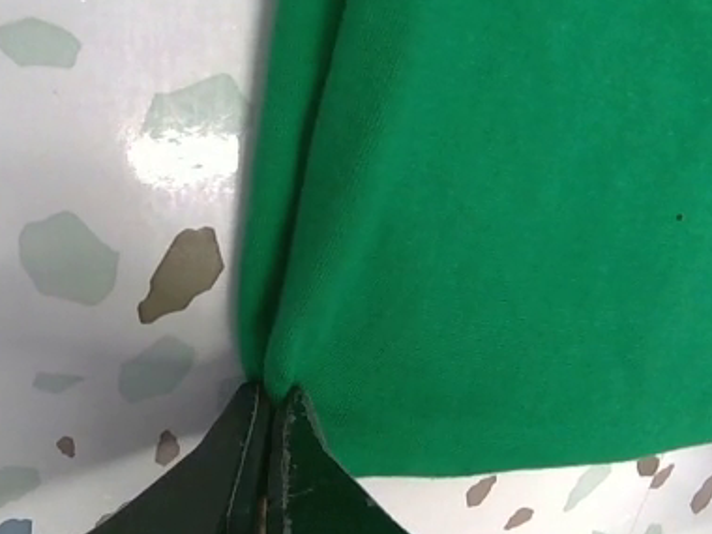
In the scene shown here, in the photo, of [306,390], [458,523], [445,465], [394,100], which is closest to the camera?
[394,100]

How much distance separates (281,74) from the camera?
0.121 m

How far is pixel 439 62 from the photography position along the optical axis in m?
0.128

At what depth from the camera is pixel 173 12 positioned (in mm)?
110

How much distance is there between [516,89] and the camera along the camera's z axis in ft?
0.456

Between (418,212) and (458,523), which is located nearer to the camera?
(418,212)

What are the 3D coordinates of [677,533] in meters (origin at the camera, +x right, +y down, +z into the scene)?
(0.118, 0.098, 0.271)

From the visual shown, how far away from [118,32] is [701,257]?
14.7 centimetres

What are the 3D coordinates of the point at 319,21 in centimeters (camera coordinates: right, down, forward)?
(-0.6, -4.0, 11.9)

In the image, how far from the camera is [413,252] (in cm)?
14.3

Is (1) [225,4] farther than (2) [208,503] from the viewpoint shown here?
Yes

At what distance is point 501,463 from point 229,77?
0.119 m

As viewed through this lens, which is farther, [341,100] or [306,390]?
[306,390]

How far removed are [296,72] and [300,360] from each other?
5.5 cm

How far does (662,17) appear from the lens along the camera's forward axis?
0.482ft

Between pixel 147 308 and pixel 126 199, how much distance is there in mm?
21

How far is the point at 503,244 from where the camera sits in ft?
0.503

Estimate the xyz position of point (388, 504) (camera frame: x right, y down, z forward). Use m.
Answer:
(0.008, 0.061, 0.186)

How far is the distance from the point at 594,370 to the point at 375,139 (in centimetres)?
9.3

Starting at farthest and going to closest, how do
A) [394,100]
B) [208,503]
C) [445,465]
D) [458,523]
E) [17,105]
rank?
[458,523] > [445,465] > [394,100] > [17,105] > [208,503]

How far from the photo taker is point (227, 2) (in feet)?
0.370

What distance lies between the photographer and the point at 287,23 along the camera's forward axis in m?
0.117

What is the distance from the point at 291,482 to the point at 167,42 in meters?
0.068
